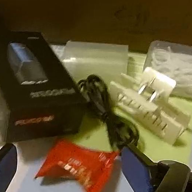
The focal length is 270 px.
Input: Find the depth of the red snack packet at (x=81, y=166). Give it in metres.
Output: Roughly 0.228 metres from the viewpoint.
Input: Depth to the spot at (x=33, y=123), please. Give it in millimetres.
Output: Close to 237 millimetres.
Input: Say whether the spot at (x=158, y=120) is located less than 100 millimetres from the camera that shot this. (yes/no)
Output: No.
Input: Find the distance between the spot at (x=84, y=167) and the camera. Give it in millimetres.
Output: Roughly 228 millimetres.
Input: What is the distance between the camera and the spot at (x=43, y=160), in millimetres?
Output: 264 millimetres from the camera.
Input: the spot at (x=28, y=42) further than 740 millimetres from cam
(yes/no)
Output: No.
